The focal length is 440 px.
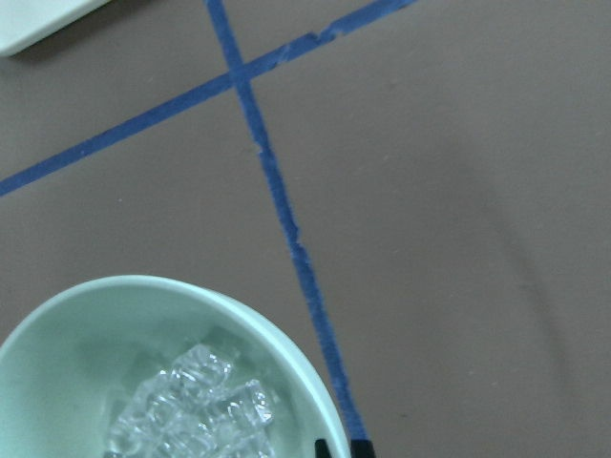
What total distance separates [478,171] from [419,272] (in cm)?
6.2

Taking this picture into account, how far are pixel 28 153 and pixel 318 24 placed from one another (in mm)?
209

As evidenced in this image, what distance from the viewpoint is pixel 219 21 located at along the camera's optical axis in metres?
0.26

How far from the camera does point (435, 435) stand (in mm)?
239

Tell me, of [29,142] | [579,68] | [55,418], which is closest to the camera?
[55,418]

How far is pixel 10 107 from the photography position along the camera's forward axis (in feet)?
0.98

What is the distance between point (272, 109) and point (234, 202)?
0.194ft

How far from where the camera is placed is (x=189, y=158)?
269 millimetres

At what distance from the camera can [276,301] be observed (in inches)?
10.15

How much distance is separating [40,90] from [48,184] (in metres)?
0.06

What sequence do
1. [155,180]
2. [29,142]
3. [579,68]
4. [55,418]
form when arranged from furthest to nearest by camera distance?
[29,142], [155,180], [579,68], [55,418]

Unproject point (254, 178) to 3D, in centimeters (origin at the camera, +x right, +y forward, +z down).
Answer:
(-3.1, 26.0, -2.9)

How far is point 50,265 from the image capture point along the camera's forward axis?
0.29m

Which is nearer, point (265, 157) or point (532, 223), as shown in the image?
point (532, 223)

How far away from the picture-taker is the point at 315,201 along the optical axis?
0.25m

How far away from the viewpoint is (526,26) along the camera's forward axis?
227 millimetres

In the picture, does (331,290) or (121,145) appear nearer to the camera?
(331,290)

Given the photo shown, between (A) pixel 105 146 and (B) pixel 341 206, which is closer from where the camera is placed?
(B) pixel 341 206

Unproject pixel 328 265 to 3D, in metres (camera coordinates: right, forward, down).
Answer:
(0.013, 0.251, 0.022)

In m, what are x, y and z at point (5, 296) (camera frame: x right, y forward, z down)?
(-0.206, 0.301, 0.047)

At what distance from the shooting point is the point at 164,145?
0.27m

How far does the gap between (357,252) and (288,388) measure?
0.09m

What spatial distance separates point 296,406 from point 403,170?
0.437 ft
